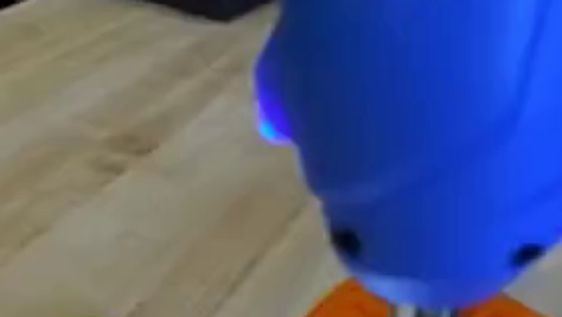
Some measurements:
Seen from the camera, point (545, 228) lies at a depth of 9.7cm.
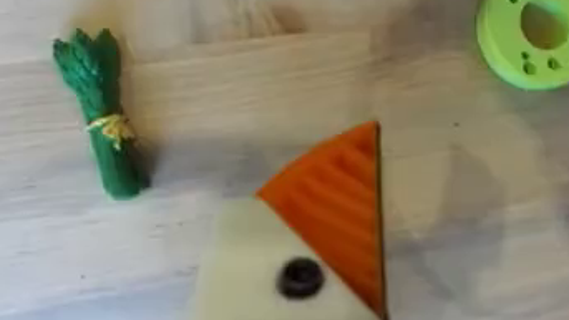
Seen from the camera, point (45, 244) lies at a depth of 38.1cm.
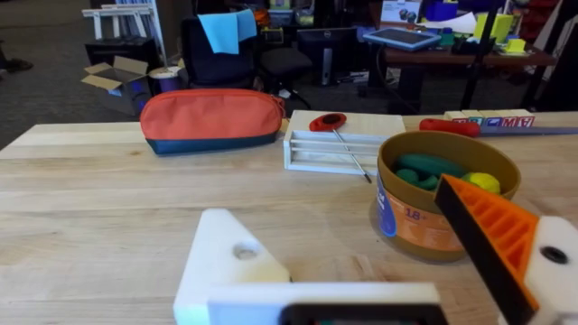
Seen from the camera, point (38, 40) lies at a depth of 541.9cm.
